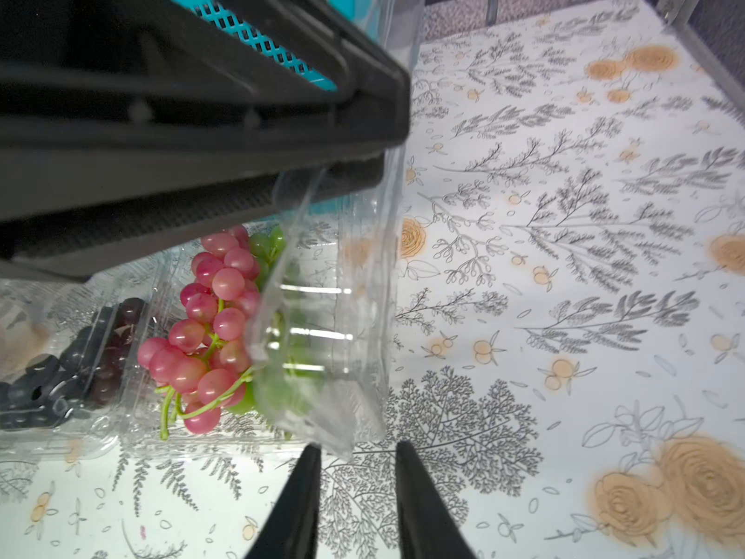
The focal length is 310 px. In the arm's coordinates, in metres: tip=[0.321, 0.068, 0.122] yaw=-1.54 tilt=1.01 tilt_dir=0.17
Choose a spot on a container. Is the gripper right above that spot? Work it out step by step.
Container: at (25, 377)
Where the gripper would land: (394, 470)
Offset right in the picture ≈ -0.266 m
Offset up in the picture ≈ 0.053 m
Picture right, in the arm's axes = (cos(yaw), sin(yaw)) = (cos(-1.54), sin(-1.54)) = (0.031, -1.000)
Picture up, in the arm's axes = (-sin(yaw), cos(yaw)) = (1.000, 0.031)
Move = offset right · picture right + offset up · picture up = -0.266 · (0.031, -1.000) + 0.053 · (1.000, 0.031) = (0.045, 0.268) m
Goal = tip + move = (0.321, 0.068) + (0.045, 0.268) = (0.366, 0.336) m
Distance to move = √(0.045² + 0.268²) = 0.272 m
Lined up (within 0.02 m)? 0.272 ≥ 0.02, so no
